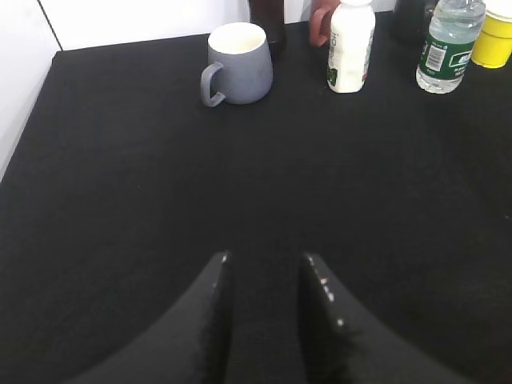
Is the gray cup seen at column 238, row 74's width bigger than 10 centimetres? Answer in JSON.
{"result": false}
